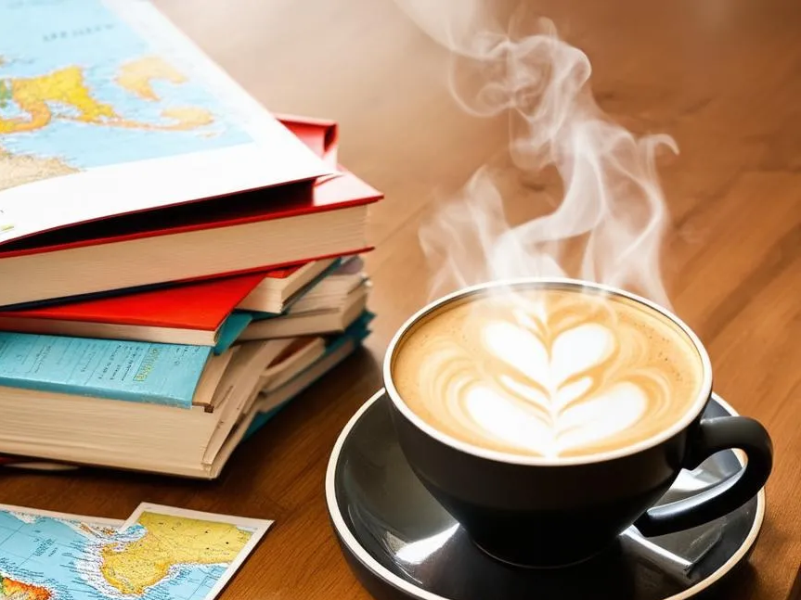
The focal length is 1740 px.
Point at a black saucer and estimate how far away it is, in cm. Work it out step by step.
Location: (497, 589)
Endpoints: (337, 531), (721, 578)
Apparent span = √((721 − 337)² + (578 − 531)²) = 387 px
Real span ≈ 13.5 cm
Depth = focal length × real span ÷ apparent span = 1740 × 13.5 ÷ 387 = 60.7 cm
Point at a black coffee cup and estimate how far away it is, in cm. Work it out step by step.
Location: (576, 484)
Endpoints: (406, 456), (765, 478)
Apparent span = √((765 − 406)² + (478 − 456)²) = 360 px
Real span ≈ 12.0 cm
Depth = focal length × real span ÷ apparent span = 1740 × 12.0 ÷ 360 = 58.0 cm
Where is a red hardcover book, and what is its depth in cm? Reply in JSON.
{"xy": [157, 245], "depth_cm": 68.8}
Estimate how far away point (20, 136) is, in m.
0.750
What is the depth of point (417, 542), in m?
0.628
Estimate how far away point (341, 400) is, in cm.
73.6
